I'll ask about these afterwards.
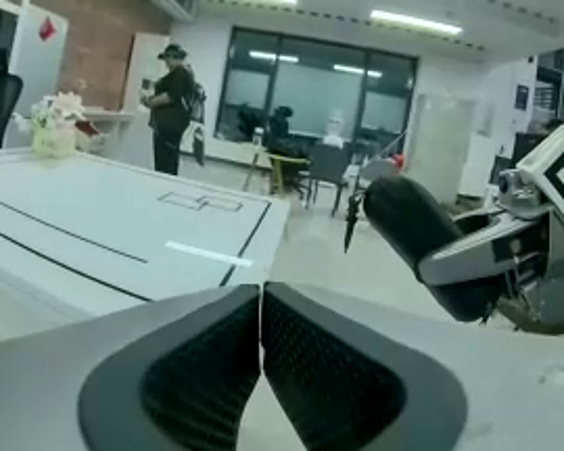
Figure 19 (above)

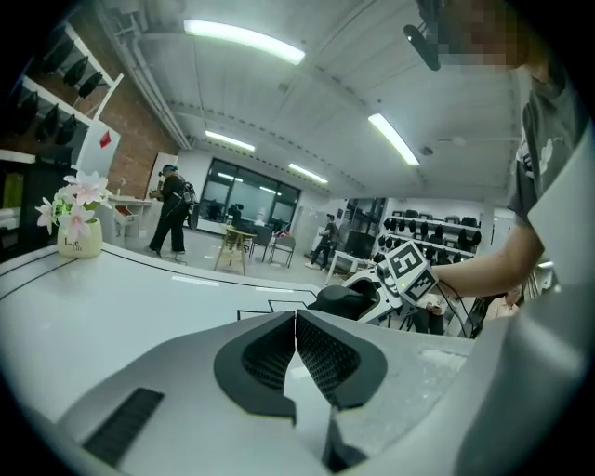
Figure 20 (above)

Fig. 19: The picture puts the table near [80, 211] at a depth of 0.50 m.
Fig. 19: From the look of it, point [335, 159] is 3.27 m from the camera.
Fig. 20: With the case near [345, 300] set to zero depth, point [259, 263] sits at 2.76 m.
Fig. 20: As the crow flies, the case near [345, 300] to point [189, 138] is 5.38 m.
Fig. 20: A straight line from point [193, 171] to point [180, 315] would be 5.04 m long.
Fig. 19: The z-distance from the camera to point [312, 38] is 3.87 m.
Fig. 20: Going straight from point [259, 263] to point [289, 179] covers 3.08 m.
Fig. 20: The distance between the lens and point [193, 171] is 3.56 m.
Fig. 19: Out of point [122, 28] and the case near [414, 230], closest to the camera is the case near [414, 230].
